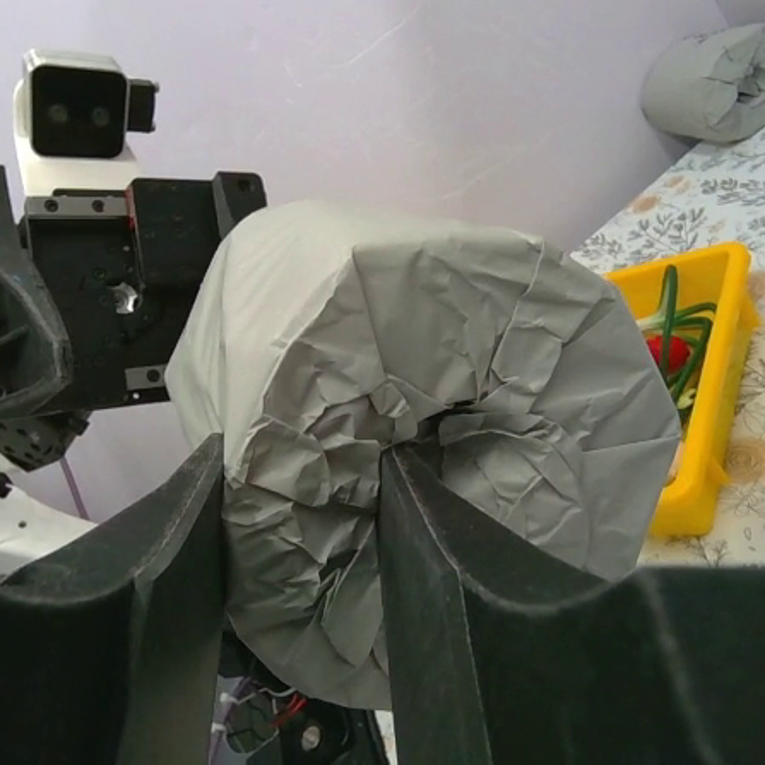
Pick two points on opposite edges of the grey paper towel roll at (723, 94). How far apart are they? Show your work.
Real size ≈ 11.1 cm
Opposite edges: (709, 35), (734, 140)
Size in pixels = √((734 − 709)² + (140 − 35)²) = 108 px
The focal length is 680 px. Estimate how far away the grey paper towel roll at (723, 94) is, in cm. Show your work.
Distance from the camera = focal length × real size / size in pixels = 680 × 11.1 / 108 = 69.9 cm
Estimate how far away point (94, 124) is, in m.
0.304
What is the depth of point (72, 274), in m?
0.287
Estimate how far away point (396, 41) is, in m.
0.723
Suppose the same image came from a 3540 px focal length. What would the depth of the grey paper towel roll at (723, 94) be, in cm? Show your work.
Distance from the camera = focal length × real size / size in pixels = 3540 × 11.1 / 108 = 363.8 cm
